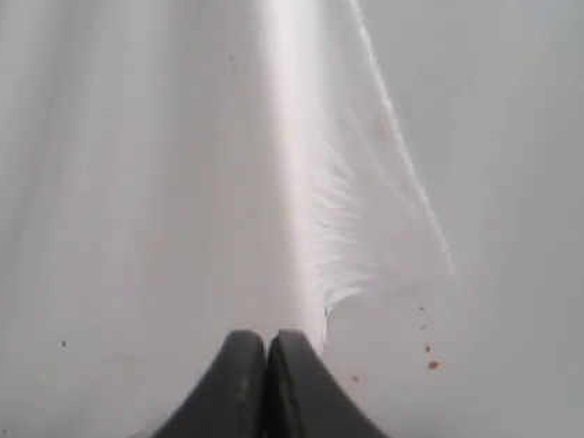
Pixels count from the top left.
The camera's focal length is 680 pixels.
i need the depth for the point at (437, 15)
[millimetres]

612 mm.

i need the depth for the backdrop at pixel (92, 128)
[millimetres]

686 mm.

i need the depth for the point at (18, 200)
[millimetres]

730 mm.

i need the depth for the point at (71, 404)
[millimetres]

798 mm.

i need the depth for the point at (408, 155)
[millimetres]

650 mm.

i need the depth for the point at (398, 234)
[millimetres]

672 mm.

